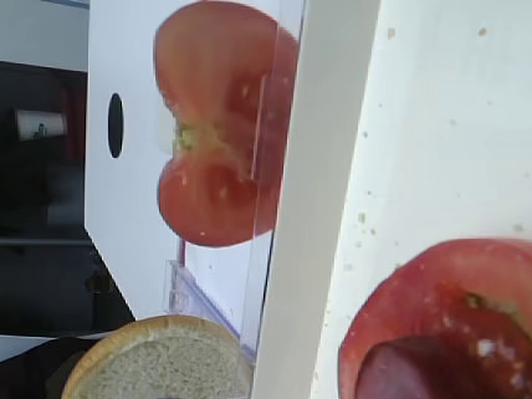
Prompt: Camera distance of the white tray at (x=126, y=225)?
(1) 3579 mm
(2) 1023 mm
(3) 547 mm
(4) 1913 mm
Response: 3

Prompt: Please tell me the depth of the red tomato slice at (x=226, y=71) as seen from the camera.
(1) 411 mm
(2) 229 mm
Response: 2

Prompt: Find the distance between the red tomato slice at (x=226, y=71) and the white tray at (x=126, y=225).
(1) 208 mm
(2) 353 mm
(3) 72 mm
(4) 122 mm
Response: 2

